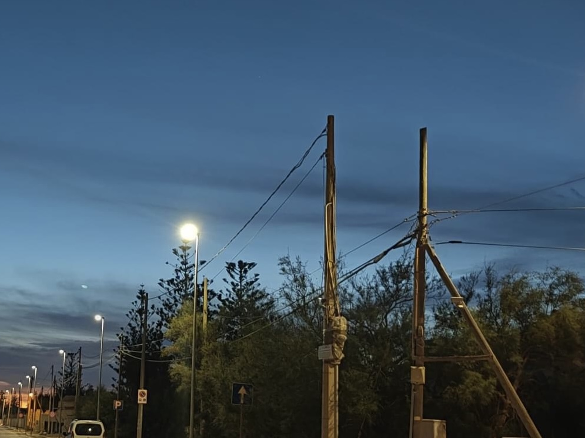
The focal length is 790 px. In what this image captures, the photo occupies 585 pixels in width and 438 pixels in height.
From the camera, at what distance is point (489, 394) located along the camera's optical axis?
2434 cm

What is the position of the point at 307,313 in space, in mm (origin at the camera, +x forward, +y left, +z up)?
(28232, -526, -3391)

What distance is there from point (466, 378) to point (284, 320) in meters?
7.90

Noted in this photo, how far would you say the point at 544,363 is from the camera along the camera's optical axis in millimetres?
26578

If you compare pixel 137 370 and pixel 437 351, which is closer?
pixel 437 351

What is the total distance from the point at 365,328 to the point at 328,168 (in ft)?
34.1

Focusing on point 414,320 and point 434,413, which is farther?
point 434,413

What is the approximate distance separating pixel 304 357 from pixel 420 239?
9680 mm

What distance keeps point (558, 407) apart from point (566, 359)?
170cm

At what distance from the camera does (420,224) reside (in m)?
18.3

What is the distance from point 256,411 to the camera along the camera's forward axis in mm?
29716

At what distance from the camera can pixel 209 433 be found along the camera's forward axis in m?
38.6

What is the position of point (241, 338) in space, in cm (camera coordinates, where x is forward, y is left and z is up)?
(3387, 216, -511)

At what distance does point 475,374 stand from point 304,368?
18.7 ft

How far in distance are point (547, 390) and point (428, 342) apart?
440cm

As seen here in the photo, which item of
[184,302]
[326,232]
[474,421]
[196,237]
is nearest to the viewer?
[326,232]

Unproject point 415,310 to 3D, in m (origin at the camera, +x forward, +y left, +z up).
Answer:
(18.20, -2.84, -2.11)

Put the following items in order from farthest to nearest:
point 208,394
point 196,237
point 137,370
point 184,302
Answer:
point 137,370 > point 184,302 > point 208,394 > point 196,237

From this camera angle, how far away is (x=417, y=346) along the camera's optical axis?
705 inches

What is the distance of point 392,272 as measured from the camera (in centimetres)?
2718

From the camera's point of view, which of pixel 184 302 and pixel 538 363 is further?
pixel 184 302

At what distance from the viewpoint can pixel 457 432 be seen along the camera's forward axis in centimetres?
2509

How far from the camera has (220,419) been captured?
1331 inches
